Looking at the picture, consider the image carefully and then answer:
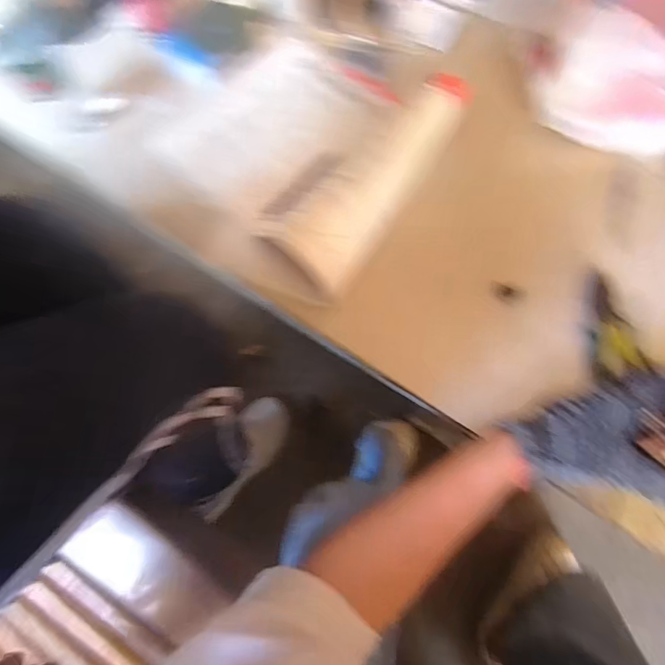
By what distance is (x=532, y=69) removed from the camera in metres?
0.565

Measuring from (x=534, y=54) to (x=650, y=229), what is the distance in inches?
11.11

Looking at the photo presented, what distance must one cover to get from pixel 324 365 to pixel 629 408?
65.0 centimetres

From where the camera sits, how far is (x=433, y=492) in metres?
0.324

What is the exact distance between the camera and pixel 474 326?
1.666 ft

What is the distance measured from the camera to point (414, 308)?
0.527m

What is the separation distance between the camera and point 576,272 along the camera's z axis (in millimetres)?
511

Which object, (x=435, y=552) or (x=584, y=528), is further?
(x=584, y=528)

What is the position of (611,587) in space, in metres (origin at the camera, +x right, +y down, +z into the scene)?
(0.501, 0.457, 0.723)

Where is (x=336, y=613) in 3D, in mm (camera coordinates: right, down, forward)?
(4, 208, 305)

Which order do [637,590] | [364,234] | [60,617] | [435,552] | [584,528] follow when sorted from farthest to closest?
[584,528] → [637,590] → [60,617] → [364,234] → [435,552]

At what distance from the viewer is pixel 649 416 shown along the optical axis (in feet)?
1.003

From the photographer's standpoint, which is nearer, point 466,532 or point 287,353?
point 466,532

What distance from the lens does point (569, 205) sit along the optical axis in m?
0.553

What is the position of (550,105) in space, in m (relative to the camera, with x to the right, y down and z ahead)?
(0.303, -0.314, 0.572)

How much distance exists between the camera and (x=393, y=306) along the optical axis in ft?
1.733

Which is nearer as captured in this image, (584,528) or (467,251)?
(467,251)

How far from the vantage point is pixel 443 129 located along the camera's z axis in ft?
1.708

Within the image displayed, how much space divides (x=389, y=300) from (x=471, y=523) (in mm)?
286

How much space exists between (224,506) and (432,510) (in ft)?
1.850

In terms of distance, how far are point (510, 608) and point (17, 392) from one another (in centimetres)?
75.6

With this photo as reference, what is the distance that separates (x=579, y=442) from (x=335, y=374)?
2.090 ft

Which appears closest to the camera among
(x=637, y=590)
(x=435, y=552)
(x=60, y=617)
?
(x=435, y=552)
